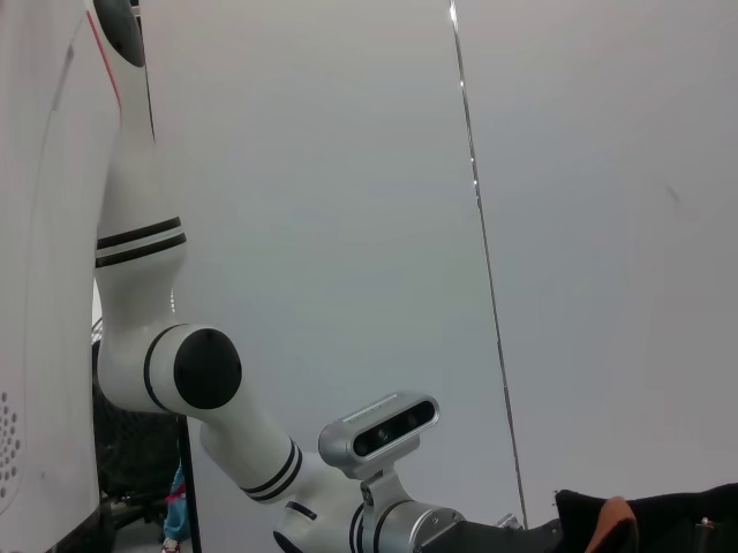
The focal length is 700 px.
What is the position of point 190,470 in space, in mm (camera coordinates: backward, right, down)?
(-877, -232, 240)

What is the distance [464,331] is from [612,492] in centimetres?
26.2

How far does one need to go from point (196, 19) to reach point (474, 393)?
592mm

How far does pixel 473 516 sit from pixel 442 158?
44.6cm

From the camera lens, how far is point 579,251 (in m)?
0.870

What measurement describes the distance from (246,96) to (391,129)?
7.49 inches

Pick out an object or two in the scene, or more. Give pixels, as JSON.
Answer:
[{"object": "bag", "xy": [669, 520]}]

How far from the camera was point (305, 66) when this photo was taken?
894mm

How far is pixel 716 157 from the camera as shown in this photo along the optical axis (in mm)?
869

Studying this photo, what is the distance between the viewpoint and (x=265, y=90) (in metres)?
0.894

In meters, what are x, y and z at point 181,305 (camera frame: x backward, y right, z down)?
(-0.882, -0.246, 0.035)

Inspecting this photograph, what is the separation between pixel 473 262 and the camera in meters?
0.873

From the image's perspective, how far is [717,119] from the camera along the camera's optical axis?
0.871 meters

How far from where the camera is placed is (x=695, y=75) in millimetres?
876

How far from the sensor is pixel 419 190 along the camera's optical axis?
881 mm
